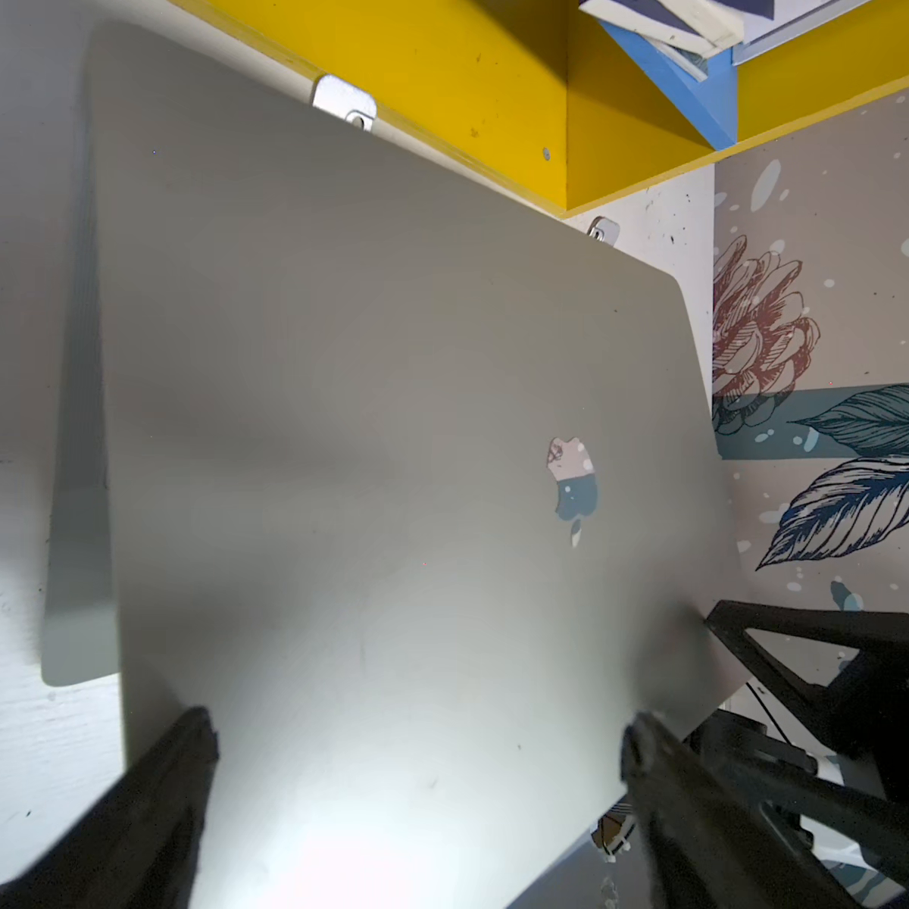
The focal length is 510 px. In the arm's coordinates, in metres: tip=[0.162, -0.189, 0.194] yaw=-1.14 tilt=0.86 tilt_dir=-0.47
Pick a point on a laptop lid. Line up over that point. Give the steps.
Laptop lid: at (375, 473)
Spot straight below the gripper: (331, 678)
Error right in the picture ≈ 0.018 m
Error up in the picture ≈ 0.044 m
Picture right, in the arm's axes = (cos(yaw), sin(yaw)) = (cos(-1.14), sin(-1.14)) = (0.418, -0.909)
Picture up, in the arm's axes = (-sin(yaw), cos(yaw)) = (0.909, 0.418)
Move = error right × picture right + error up × picture up = 0.018 × (0.418, -0.909) + 0.044 × (0.909, 0.418) = (0.048, 0.002) m
Goal = tip + move = (0.162, -0.189) + (0.048, 0.002) = (0.210, -0.187) m
Distance to move = √(0.048² + 0.002²) = 0.048 m
Lined up to begin with (within 0.02 m)? 0.048 ≥ 0.02, so no
